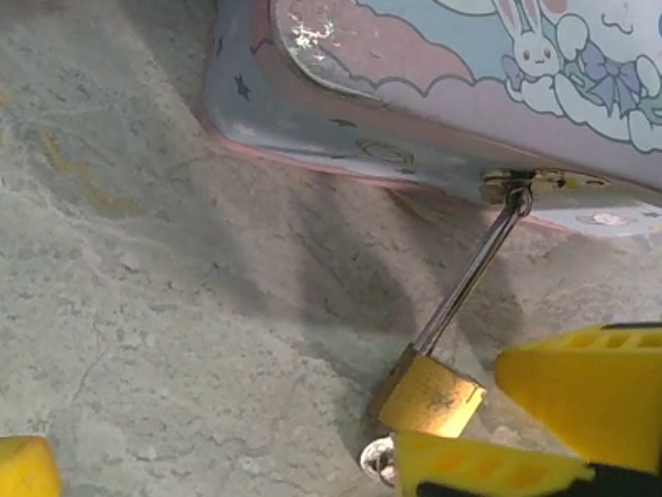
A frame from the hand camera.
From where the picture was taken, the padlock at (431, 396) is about 19.8 cm away.
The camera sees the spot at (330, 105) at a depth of 13.3 cm.
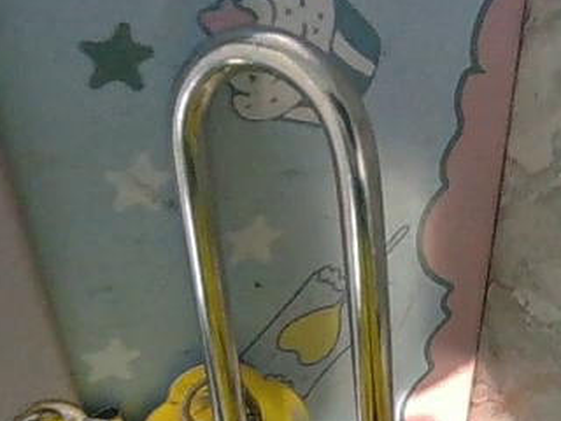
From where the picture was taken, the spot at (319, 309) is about 9.0 cm away.
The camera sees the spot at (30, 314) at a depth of 7.8 cm.
